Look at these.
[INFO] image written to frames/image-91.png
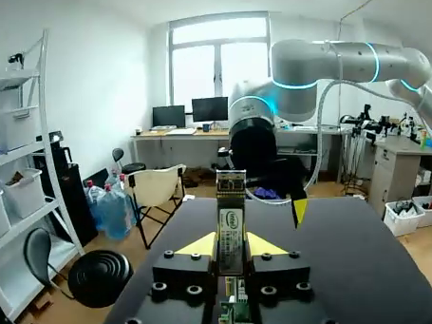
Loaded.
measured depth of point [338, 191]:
2.28 meters
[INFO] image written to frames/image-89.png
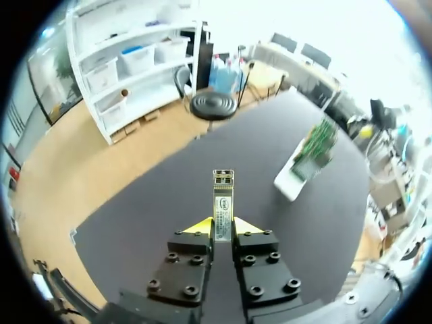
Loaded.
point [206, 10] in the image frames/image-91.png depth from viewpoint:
2.42 meters
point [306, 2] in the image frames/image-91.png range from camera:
1.87 meters
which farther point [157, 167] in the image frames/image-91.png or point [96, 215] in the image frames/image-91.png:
Point [157, 167] in the image frames/image-91.png
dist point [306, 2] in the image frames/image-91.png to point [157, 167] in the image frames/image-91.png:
3.49 meters
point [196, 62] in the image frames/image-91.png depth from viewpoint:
2.97 meters
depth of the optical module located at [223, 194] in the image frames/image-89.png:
0.11 meters
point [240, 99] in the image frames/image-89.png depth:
1.67 meters
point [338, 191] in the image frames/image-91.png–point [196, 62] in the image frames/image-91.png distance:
2.90 meters
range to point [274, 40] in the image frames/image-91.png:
2.53 meters
